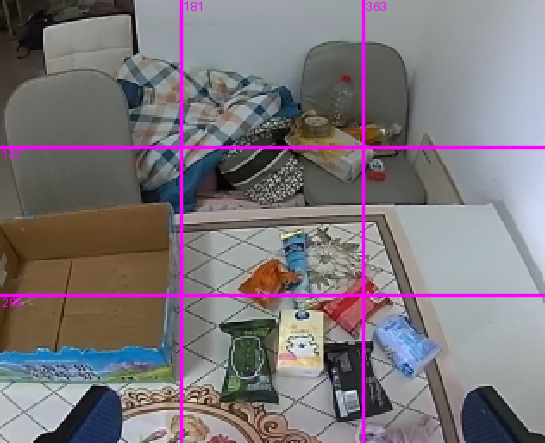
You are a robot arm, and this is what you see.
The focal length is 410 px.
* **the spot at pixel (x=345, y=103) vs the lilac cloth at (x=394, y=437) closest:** the lilac cloth at (x=394, y=437)
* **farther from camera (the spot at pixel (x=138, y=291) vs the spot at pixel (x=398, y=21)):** the spot at pixel (x=398, y=21)
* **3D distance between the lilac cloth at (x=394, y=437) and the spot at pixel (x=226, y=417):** 22.6 cm
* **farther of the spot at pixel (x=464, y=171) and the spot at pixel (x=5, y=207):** the spot at pixel (x=5, y=207)
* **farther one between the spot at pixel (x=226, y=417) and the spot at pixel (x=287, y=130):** the spot at pixel (x=287, y=130)
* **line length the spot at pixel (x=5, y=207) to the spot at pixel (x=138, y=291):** 160.4 cm
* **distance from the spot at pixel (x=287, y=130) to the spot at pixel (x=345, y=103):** 21.8 cm
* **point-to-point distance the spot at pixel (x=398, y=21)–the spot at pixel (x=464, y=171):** 57.6 cm
